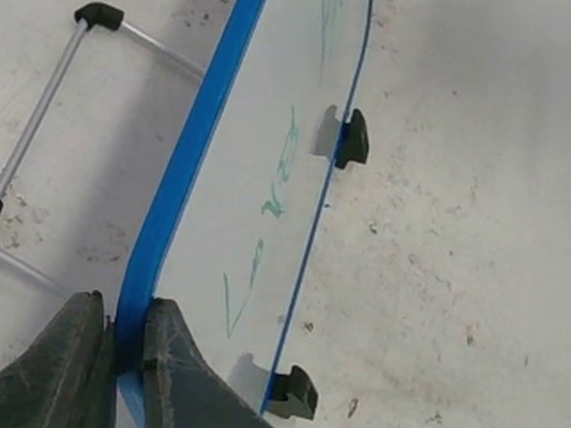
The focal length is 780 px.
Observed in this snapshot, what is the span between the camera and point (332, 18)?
1.023ft

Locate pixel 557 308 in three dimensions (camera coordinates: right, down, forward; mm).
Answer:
(162, 58, 505)

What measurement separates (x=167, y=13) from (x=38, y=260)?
0.544 feet

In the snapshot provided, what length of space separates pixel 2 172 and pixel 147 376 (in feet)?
0.840

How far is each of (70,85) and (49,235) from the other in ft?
0.265

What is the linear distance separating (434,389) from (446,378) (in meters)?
0.012

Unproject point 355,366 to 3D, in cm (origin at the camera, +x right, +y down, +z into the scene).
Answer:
(3.3, 7.7, 40.2)

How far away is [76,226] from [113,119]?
0.063 meters

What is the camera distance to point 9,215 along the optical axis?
0.326 metres

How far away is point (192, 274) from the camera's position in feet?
0.551

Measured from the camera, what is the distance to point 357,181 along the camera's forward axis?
1.481 feet

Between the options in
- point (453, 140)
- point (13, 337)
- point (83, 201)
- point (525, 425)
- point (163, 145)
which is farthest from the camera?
point (453, 140)

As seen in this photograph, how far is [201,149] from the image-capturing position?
0.152m

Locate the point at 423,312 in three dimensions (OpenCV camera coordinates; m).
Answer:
(0.073, 0.054, 0.442)

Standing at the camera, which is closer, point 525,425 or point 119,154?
point 119,154

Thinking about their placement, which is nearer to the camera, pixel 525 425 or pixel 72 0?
pixel 72 0

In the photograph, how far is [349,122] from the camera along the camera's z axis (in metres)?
0.433

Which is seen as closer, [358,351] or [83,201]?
[83,201]

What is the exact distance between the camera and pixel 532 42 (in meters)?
0.604

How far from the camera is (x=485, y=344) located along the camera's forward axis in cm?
46.0

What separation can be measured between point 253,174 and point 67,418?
0.470 ft

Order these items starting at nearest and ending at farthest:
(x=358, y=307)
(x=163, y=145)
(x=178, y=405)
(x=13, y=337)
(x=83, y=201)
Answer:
(x=178, y=405)
(x=13, y=337)
(x=83, y=201)
(x=163, y=145)
(x=358, y=307)

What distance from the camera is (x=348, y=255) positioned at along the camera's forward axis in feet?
1.399
